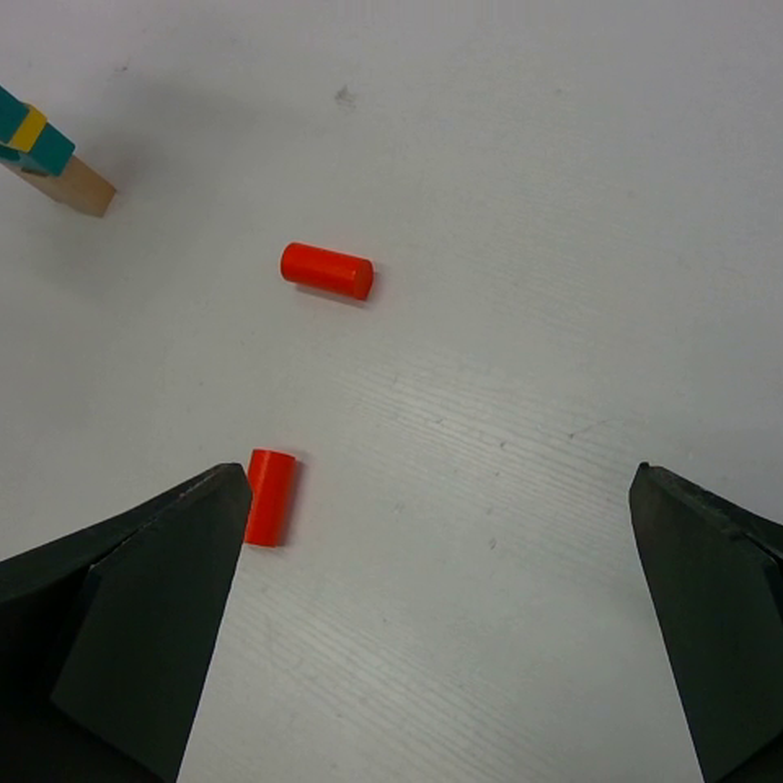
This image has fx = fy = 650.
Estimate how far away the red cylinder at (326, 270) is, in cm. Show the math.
Actual span ≈ 5.5 cm
Opposite edges: (281, 259), (373, 282)
Apparent span = √((373 - 281)² + (282 - 259)²) = 95 px
Distance = focal length · actual span / apparent span = 650 · 5.5 / 95 = 37.6 cm
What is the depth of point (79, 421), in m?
0.404
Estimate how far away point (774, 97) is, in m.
0.351
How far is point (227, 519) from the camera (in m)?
0.136
